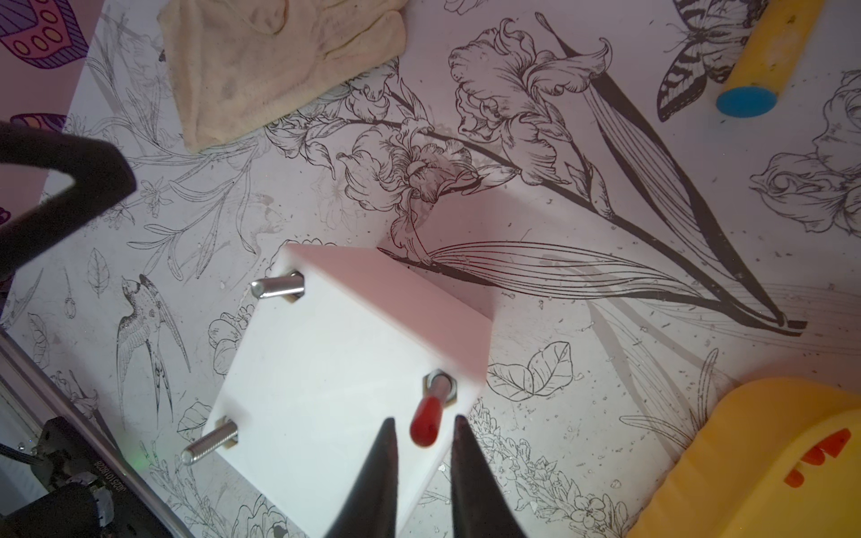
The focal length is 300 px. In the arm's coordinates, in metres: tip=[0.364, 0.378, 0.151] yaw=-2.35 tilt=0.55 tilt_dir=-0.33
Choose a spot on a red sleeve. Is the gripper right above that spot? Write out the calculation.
Red sleeve: at (425, 426)
Where the gripper would land: (424, 436)
Offset right in the picture ≈ 0.001 m
Offset up in the picture ≈ 0.004 m
Picture right, in the arm's axes = (cos(yaw), sin(yaw)) = (cos(-2.35), sin(-2.35)) = (-0.703, -0.711)
Picture up, in the arm's axes = (-sin(yaw), cos(yaw)) = (0.711, -0.703)
Move = offset right × picture right + offset up × picture up = 0.001 × (-0.703, -0.711) + 0.004 × (0.711, -0.703) = (0.002, -0.004) m
Goal = tip + move = (0.364, 0.378) + (0.002, -0.004) = (0.366, 0.374) m
Length of the move = √(0.002² + (-0.004)²) = 0.004 m
Lined up (within 0.02 m)? 0.004 < 0.02, so yes
